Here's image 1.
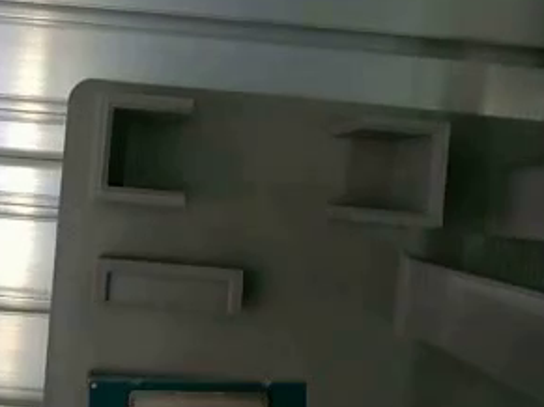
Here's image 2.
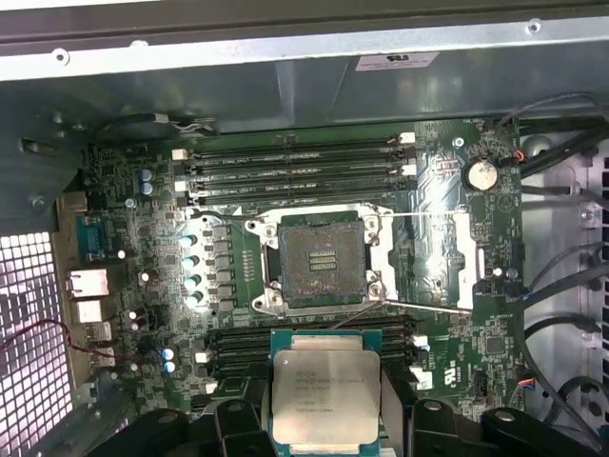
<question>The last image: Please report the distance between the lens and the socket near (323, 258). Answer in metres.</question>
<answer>0.264</answer>
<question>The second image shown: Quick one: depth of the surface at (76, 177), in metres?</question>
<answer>0.244</answer>
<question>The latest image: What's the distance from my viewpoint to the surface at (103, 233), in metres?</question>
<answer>0.261</answer>
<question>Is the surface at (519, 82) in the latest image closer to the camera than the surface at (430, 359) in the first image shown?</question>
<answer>Yes</answer>
